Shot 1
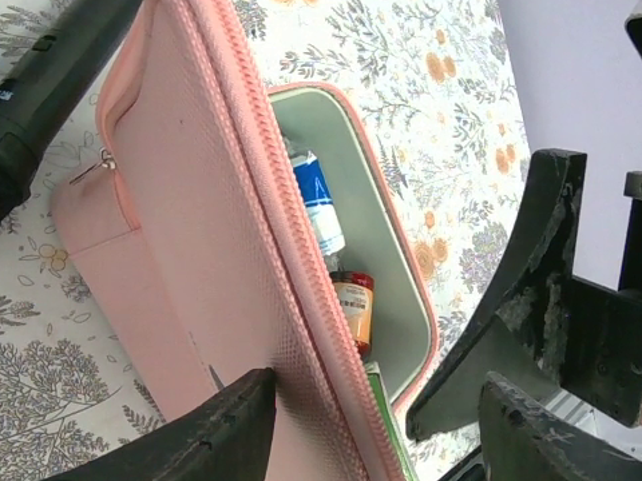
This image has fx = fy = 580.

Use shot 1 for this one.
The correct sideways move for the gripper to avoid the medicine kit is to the right.
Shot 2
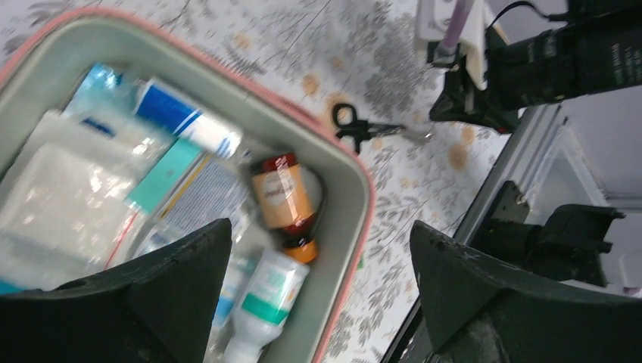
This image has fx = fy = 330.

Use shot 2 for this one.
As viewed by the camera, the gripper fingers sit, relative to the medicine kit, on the right.
